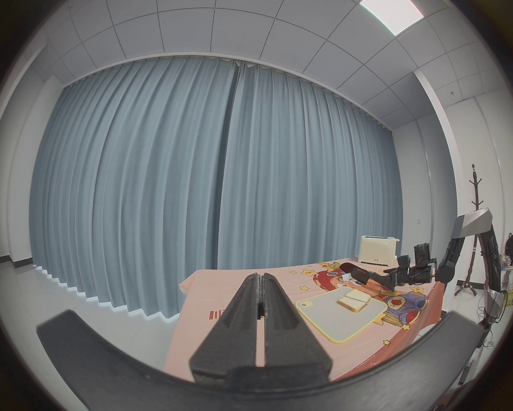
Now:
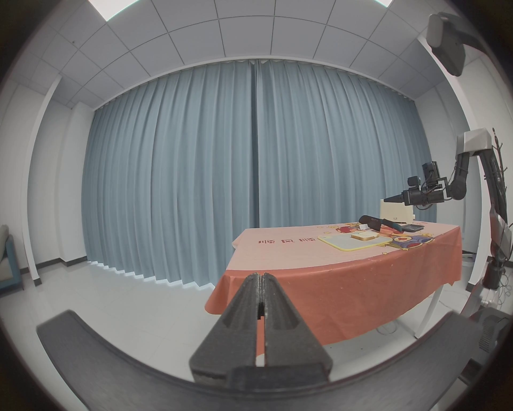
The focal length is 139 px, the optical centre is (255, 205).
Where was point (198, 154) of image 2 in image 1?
[153, 157]
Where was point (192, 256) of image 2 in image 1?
[137, 281]
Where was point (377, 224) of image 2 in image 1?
[363, 276]
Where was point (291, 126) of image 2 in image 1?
[267, 140]
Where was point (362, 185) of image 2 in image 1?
[335, 213]
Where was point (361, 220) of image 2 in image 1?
[343, 266]
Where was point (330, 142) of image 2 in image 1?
[307, 164]
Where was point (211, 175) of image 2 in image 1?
[164, 186]
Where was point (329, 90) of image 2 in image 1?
[313, 108]
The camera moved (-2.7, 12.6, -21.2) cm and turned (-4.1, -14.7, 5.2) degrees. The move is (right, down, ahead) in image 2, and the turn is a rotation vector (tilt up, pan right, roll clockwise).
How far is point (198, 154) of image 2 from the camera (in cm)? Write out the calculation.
In image 1: (153, 157)
Lens distortion: too large to triangulate
Estimated depth ~ 137.3 cm
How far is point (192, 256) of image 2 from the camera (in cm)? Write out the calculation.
In image 1: (137, 281)
Lens distortion: too large to triangulate
Estimated depth ~ 139.5 cm
